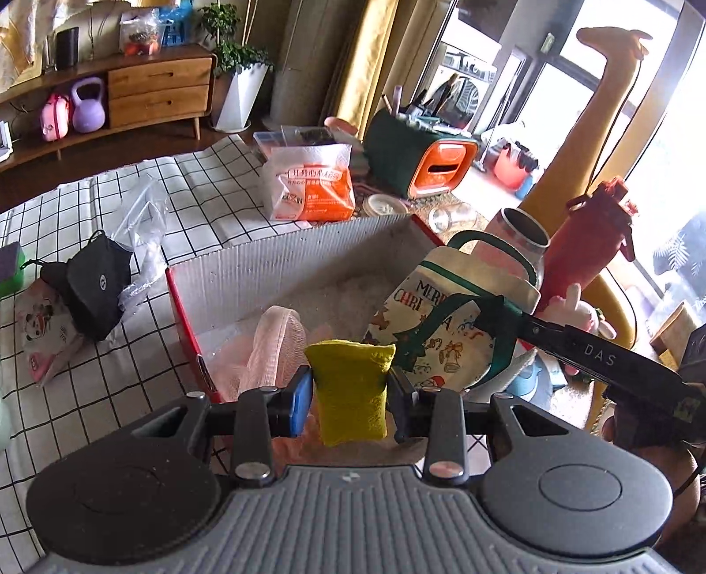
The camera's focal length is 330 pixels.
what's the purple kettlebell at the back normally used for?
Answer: it's normally used for strength training and exercise.
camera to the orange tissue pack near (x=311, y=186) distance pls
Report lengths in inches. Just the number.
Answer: 17.2
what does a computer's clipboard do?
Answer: it temporarily holds whatever you copy or cut so you can paste it somewhere else.
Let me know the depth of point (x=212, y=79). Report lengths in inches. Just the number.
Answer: 49.1
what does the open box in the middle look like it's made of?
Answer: cardboard
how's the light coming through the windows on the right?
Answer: very bright, a bit washed out
